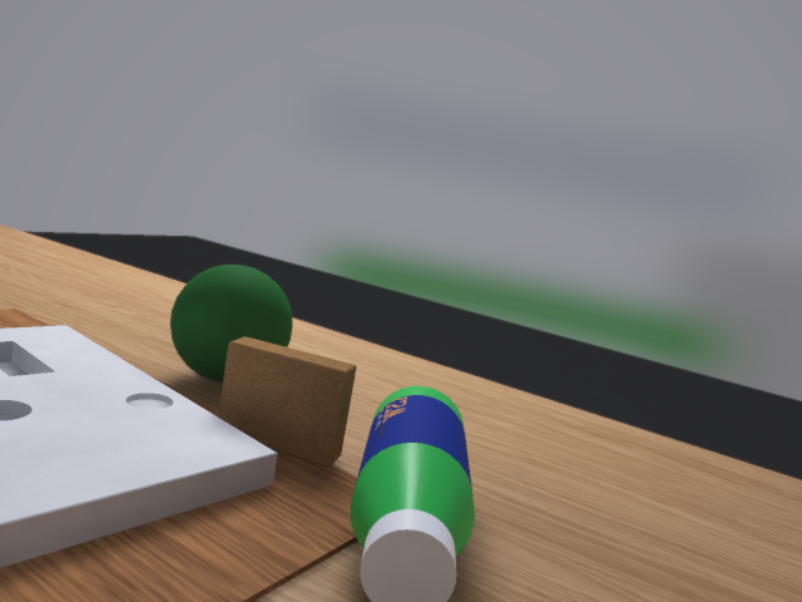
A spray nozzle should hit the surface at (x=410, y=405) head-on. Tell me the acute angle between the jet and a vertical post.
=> 17 deg
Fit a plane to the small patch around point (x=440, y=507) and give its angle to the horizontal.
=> 36 deg
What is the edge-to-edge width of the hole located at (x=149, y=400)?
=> 2.2 cm
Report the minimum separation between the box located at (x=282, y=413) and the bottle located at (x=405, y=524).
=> 1.3 cm
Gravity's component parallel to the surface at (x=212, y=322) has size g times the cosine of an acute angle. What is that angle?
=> 13 deg
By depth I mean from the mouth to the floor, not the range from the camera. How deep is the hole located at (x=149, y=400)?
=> 0.3 cm
